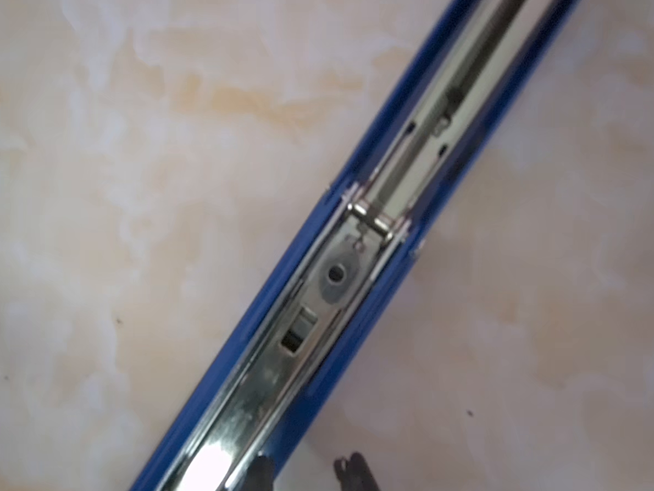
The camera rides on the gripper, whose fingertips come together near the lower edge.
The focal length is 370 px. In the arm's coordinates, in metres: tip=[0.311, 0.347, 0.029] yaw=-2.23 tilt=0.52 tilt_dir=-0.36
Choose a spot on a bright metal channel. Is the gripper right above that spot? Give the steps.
Bright metal channel: pixel (296, 333)
Where the gripper would land: (312, 440)
Error right in the image ~ -0.002 m
Error up in the image ~ 0.033 m
Image right, in the arm's axes = (cos(yaw), sin(yaw)) = (cos(-2.23), sin(-2.23)) = (-0.612, -0.790)
Image up, in the arm's axes = (-sin(yaw), cos(yaw)) = (0.790, -0.612)
Move = error right * image right + error up * image up = -0.002 * (-0.612, -0.790) + 0.033 * (0.790, -0.612) = (0.027, -0.019) m
New position = tip + move = (0.311, 0.347) + (0.027, -0.019) = (0.338, 0.328) m
Distance to move = sqrt(0.027**2 + (-0.019)**2) = 0.033 m
Lined up (within 0.02 m)? 0.033 >= 0.02, so no
